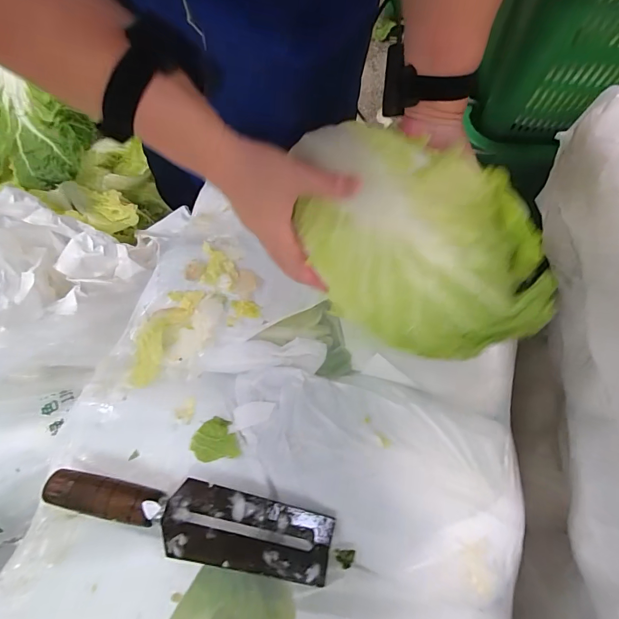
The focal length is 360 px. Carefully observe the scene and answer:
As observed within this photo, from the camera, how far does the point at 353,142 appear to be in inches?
12.69

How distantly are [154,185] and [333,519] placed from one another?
713 mm

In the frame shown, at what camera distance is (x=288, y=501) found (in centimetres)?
33.2

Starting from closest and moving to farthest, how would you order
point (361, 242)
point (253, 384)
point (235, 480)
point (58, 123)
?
point (361, 242)
point (235, 480)
point (253, 384)
point (58, 123)

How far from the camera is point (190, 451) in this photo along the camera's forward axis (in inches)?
13.81

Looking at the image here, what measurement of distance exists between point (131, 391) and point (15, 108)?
0.589 metres

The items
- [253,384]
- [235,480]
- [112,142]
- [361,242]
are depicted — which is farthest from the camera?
[112,142]

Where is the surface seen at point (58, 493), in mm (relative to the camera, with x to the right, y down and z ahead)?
(-214, 156, 320)

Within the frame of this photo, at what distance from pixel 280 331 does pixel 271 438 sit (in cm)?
11.4

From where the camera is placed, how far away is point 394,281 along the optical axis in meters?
0.286

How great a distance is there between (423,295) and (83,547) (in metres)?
0.373

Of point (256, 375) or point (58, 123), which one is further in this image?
point (58, 123)

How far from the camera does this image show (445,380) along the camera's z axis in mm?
387

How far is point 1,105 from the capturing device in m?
0.620

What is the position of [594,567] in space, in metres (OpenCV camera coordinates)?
(0.225, 0.203, 0.287)

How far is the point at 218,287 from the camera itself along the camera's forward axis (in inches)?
16.55

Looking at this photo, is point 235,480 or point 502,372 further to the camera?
point 502,372

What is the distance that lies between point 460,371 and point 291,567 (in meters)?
0.245

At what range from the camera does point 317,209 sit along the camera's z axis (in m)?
0.313

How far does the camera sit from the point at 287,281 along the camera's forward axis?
42.6cm

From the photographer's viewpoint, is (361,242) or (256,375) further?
(256,375)

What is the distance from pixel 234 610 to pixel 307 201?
352 millimetres

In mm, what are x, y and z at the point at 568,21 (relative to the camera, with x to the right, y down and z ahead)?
(305, -338, 405)
